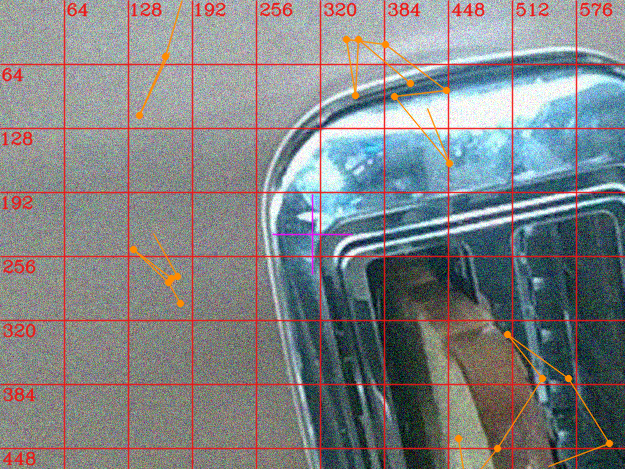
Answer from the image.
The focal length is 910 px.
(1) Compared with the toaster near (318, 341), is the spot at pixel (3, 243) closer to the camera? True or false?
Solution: false
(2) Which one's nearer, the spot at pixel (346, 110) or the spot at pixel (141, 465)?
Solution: the spot at pixel (346, 110)
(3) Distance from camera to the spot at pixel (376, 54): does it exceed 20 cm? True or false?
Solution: true
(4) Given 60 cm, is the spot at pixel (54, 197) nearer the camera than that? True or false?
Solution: true
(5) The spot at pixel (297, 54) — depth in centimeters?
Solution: 48 cm
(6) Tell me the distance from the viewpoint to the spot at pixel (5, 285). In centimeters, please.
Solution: 51 cm
